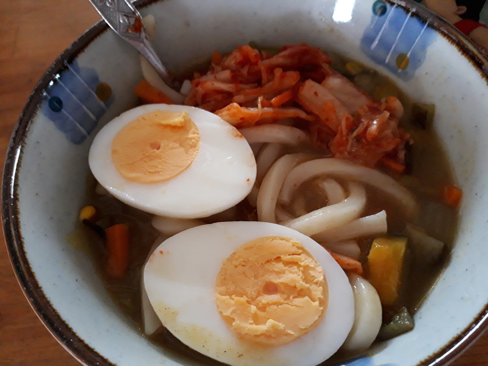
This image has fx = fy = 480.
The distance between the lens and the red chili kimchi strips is 173 millimeters.
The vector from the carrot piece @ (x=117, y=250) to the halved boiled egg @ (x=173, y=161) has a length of 37 millimeters.
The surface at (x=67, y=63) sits 157 millimeters from the camera.
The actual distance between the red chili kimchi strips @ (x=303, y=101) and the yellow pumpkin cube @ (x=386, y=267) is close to 64 millimeters.
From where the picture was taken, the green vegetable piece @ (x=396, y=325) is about 145 millimeters away.
